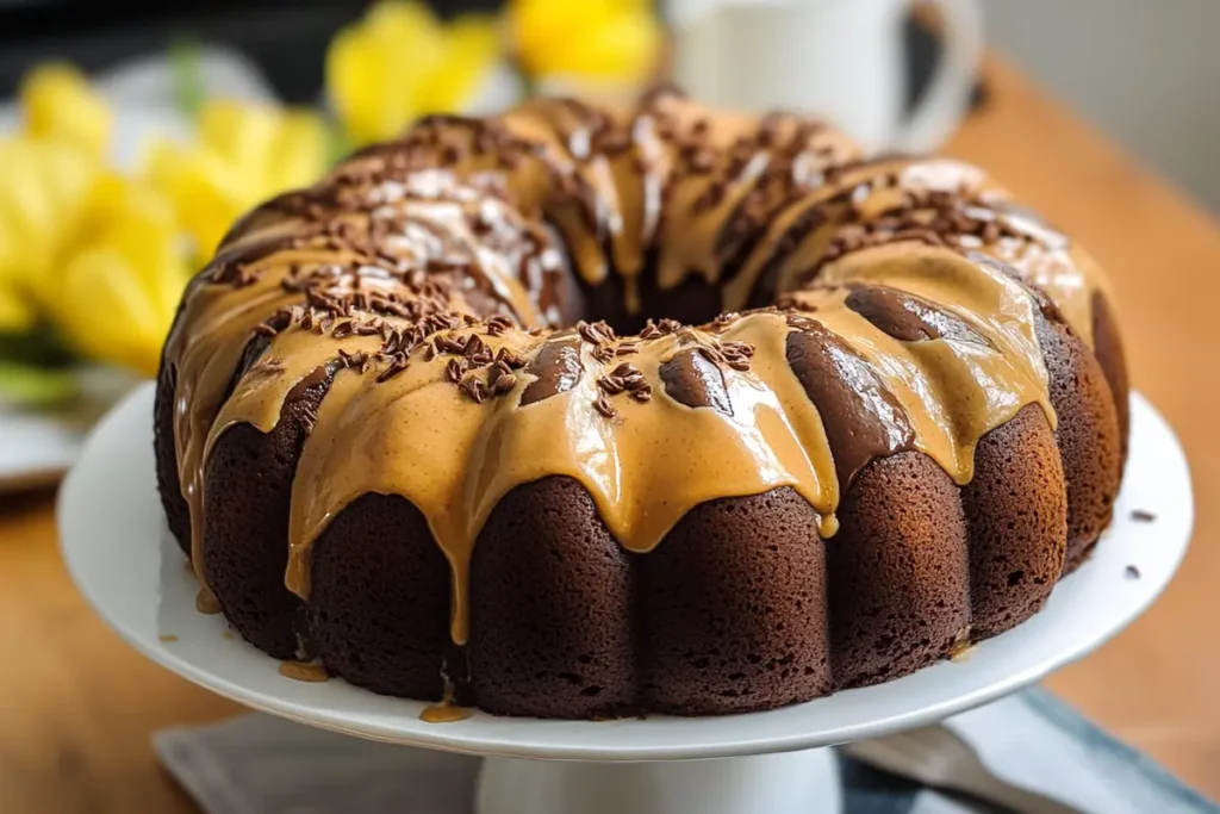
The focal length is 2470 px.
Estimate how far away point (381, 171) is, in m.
0.75
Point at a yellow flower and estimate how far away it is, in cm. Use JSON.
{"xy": [120, 277], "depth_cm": 85.4}
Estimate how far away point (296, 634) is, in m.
0.63
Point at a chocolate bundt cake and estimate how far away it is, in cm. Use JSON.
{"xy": [639, 414], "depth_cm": 61.5}
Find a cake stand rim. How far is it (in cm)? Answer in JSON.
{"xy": [535, 733], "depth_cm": 60.4}
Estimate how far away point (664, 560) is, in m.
0.61
